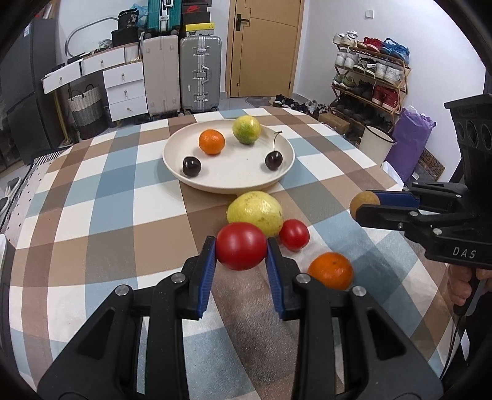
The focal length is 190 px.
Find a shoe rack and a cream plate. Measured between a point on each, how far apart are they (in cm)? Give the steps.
Shoe rack: at (363, 53), depth ≈ 123.1 cm
Cream plate: at (236, 171), depth ≈ 32.5 cm
Gap across the image ≈ 189.0 cm
Depth gap = 123.1 - 32.5 = 90.6 cm
Straight-line distance = √(gap across the image² + depth gap²) = √(189.0² + 90.6²) = 209.6 cm
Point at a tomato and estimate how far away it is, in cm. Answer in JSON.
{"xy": [240, 243], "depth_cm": 9.4}
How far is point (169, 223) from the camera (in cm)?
24.1
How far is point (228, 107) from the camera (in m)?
2.101
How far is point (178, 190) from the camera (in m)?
0.288
